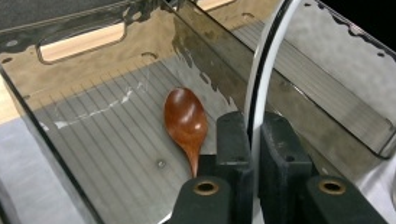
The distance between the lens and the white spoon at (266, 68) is 9 cm.
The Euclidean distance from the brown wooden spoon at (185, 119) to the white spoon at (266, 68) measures 21 cm.
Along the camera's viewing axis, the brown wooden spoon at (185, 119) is 29 cm out.
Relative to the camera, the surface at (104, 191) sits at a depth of 26 cm.
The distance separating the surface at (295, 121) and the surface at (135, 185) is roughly 15 cm.
